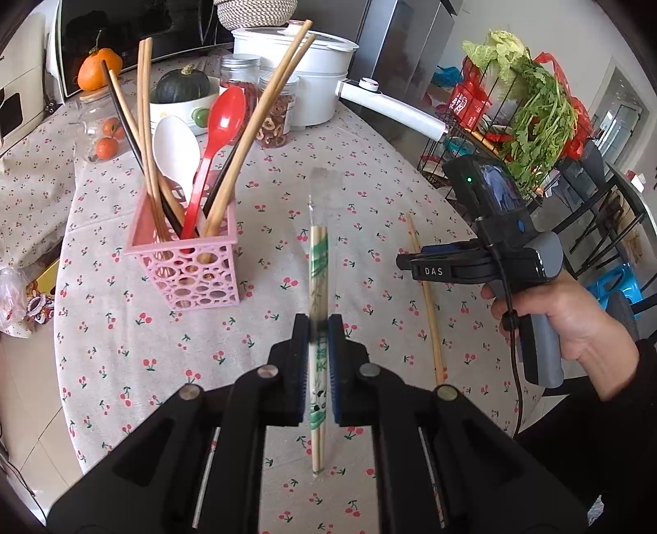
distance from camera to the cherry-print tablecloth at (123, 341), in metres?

About 0.175 metres.

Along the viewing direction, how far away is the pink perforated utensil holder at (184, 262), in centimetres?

About 15.5 centimetres.

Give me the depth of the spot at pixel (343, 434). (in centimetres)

About 17.4 centimetres.

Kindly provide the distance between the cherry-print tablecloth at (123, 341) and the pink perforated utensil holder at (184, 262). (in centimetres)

About 11.8 centimetres.

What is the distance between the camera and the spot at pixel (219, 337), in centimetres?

About 20.4 centimetres.

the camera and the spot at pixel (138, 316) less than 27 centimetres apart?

Yep.

